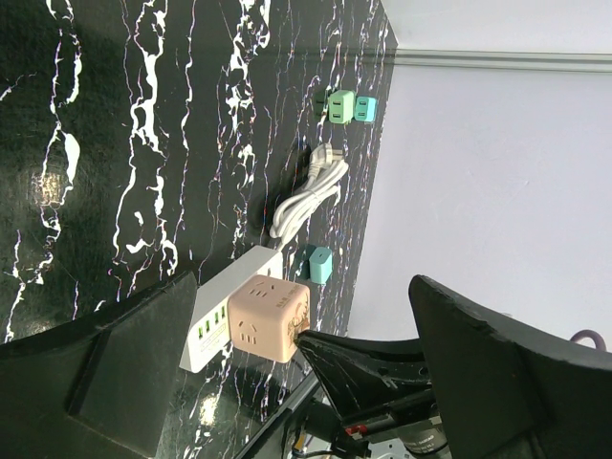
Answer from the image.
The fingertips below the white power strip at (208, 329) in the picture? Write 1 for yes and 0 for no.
0.
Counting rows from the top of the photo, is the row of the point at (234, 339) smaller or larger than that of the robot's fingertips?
The row number is larger for the point at (234, 339).
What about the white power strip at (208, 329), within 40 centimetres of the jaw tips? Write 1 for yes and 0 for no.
1
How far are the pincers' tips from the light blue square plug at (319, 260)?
Looks like 0.44 metres.
